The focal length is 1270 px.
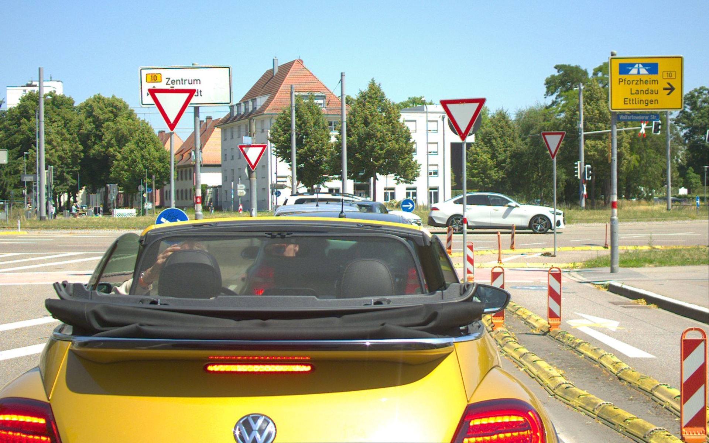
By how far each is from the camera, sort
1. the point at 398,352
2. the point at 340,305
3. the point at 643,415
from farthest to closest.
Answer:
the point at 643,415 → the point at 340,305 → the point at 398,352

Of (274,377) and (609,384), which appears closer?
(274,377)

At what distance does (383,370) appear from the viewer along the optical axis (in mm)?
3349

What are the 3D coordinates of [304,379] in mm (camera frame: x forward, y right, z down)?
(3386, -128, 432)

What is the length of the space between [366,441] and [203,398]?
460mm

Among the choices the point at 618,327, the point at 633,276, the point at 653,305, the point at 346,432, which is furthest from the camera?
the point at 633,276

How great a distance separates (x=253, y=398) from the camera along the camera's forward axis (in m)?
3.42

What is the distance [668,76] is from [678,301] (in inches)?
336

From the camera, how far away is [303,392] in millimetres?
3465

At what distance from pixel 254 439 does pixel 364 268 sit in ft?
4.32

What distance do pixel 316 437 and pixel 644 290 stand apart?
1755cm

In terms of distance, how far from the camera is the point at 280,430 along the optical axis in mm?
3356

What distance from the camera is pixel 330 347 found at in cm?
366

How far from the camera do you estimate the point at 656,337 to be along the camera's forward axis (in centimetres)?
1444

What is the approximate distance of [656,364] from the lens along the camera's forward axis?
39.4 ft

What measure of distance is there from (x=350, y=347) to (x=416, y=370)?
0.99 feet

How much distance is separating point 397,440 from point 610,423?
564 centimetres

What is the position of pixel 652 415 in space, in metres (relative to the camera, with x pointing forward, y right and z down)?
(9.10, 2.16, 1.42)

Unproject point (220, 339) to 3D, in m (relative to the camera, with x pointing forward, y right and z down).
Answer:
(3.74, -0.39, 0.36)

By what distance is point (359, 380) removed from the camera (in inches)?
136

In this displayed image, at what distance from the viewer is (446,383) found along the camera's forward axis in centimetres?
356

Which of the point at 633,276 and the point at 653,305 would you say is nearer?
the point at 653,305

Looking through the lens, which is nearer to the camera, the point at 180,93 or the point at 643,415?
the point at 643,415
